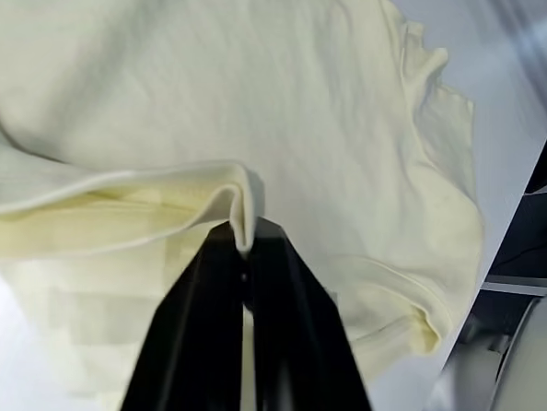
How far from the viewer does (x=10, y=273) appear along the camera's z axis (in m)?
0.107

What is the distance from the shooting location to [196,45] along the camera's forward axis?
169 millimetres

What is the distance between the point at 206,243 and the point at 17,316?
0.314ft

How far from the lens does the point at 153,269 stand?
12.0 centimetres

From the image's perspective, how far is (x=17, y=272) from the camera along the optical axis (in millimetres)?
108

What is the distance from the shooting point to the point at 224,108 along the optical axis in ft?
0.556

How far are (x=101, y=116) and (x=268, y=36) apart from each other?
12.5 cm

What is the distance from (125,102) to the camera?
0.463 ft

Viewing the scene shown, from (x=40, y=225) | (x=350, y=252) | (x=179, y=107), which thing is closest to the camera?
(x=40, y=225)

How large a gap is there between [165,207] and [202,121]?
0.060 meters

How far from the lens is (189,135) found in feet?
0.503

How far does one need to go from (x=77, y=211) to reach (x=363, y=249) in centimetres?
18.3

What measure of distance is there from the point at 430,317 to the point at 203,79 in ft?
0.779

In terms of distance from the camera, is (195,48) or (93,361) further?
(195,48)

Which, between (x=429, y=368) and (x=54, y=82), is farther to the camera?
(x=429, y=368)

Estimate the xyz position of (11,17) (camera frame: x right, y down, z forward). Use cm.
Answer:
(-11.5, -8.3, 12.0)

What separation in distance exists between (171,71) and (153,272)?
0.110 meters

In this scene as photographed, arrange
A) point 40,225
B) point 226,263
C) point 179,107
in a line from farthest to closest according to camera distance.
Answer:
point 179,107 > point 40,225 > point 226,263

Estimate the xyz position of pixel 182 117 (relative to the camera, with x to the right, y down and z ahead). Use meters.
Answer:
(-0.050, -0.048, 0.155)

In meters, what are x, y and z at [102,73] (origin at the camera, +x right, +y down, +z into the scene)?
(-0.082, -0.063, 0.136)

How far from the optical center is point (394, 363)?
206 millimetres

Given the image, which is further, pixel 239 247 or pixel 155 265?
pixel 155 265

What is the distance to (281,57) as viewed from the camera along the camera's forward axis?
20.0 centimetres
